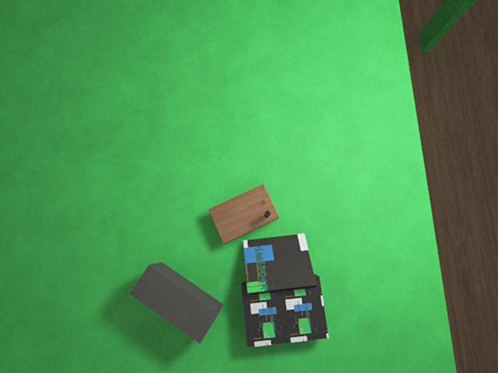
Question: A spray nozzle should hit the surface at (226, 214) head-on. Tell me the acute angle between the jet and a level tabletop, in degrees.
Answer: 90

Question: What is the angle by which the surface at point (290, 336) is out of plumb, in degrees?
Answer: 90

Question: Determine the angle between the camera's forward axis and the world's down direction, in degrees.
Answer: 11

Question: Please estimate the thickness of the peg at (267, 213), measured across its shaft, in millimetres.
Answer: 8

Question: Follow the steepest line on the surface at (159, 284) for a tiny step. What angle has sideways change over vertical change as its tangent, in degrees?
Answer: 90

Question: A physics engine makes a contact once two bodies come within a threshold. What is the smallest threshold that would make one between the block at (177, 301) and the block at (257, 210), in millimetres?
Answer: 79

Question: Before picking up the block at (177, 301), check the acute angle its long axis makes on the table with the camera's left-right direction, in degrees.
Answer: 33

